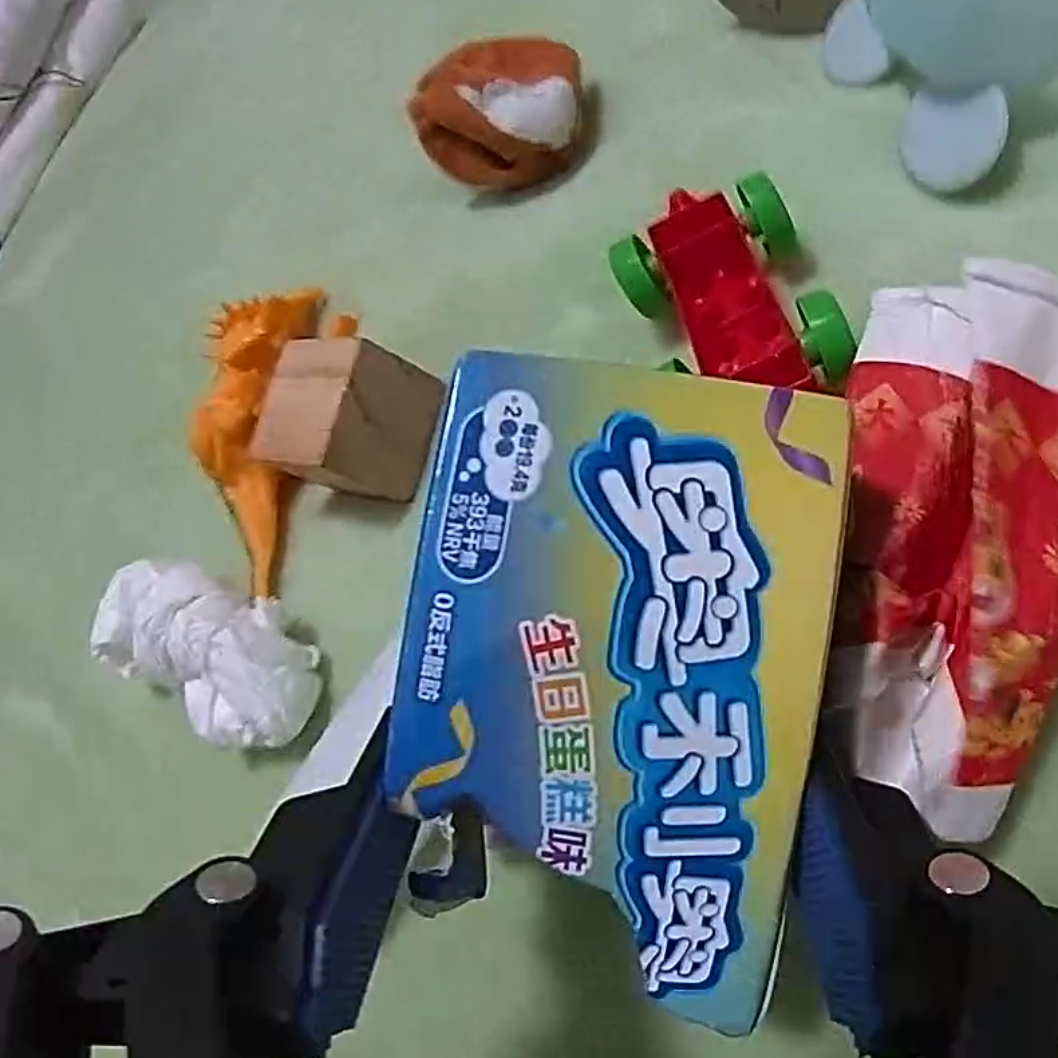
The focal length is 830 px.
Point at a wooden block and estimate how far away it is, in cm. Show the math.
Position in the image: (348, 417)
Edges: (326, 486), (373, 344)
Size in pixels = √((373 − 326)² + (486 − 344)²) = 150 px
Actual size ≈ 3.8 cm
Distance from the camera = focal length × actual size / size in pixels = 830 × 3.8 / 150 = 21.0 cm
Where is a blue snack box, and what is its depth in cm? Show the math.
Position in the image: (656, 557)
Edges: (401, 652), (815, 723)
Size in pixels = √((815 − 401)² + (723 − 652)²) = 420 px
Actual size ≈ 5.3 cm
Distance from the camera = focal length × actual size / size in pixels = 830 × 5.3 / 420 = 10.5 cm
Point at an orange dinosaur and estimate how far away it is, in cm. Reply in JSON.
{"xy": [248, 383], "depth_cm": 23.6}
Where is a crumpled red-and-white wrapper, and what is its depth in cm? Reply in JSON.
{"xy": [991, 531], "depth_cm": 10.7}
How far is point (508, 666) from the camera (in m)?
0.101
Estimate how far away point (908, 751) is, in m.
0.109
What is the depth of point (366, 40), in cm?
39.0
